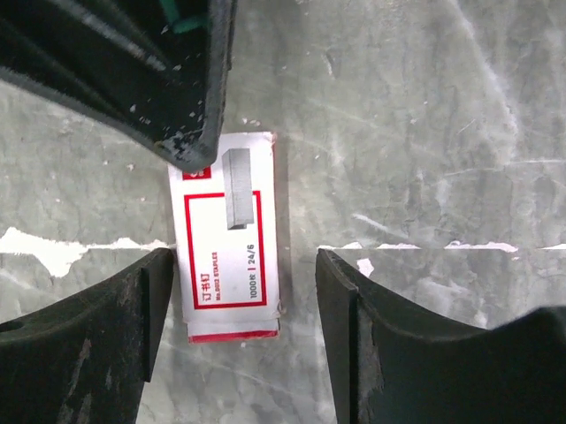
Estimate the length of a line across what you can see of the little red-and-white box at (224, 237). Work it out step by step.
Actual span ~ 3.7 cm
Opposite edges: (176, 239), (275, 235)
Span in the image = sqrt((275 - 176)**2 + (239 - 235)**2) = 99 px
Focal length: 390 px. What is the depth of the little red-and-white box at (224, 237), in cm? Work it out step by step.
Depth = focal length * actual span / span in the image = 390 * 3.7 / 99 = 14.6 cm
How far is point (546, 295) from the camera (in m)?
0.162
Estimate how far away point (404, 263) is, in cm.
15.8
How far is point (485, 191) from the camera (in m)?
0.153
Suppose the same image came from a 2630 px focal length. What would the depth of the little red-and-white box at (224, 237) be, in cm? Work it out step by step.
Depth = focal length * actual span / span in the image = 2630 * 3.7 / 99 = 98.3 cm
